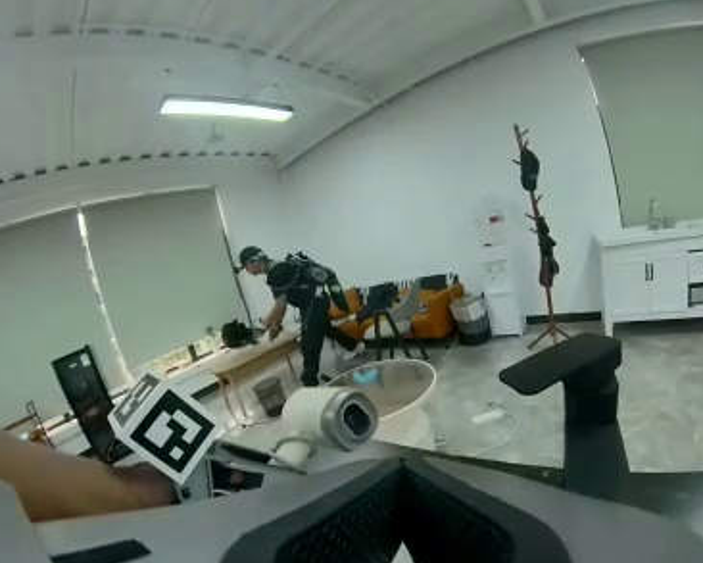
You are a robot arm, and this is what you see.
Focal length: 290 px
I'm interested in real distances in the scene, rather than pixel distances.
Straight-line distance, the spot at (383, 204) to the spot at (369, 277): 0.91 m.
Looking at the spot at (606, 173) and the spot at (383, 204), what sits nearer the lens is the spot at (606, 173).
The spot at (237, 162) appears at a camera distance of 3.72 m.
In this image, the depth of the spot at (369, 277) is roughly 3.62 m.
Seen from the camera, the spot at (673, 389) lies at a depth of 0.89 m.
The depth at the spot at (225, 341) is 3.35 m.
